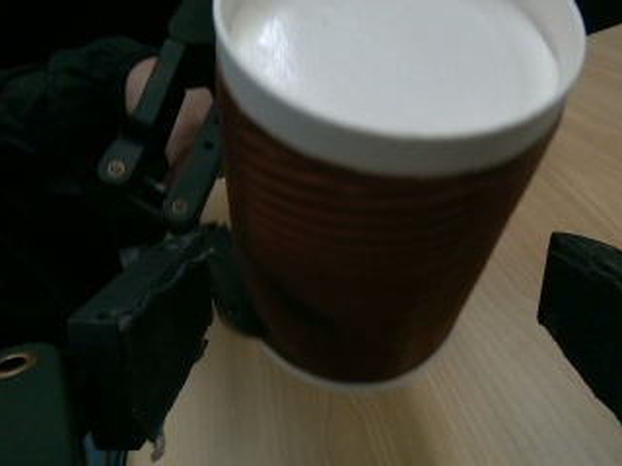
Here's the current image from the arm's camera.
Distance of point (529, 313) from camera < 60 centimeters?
Yes.
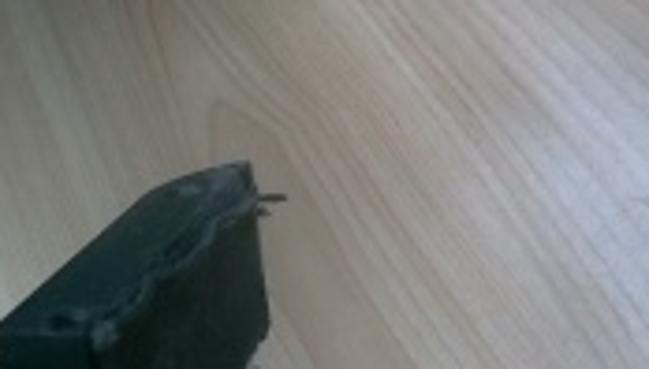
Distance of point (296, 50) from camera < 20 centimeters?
No.
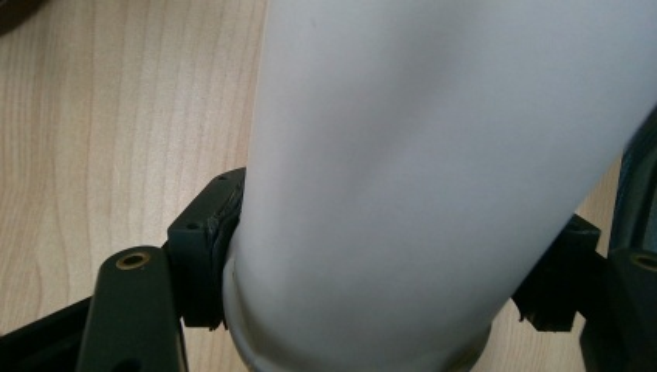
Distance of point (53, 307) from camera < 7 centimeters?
No.
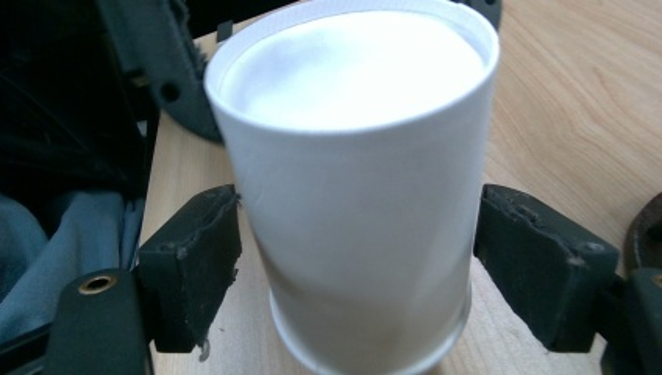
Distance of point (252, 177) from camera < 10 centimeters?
Yes.
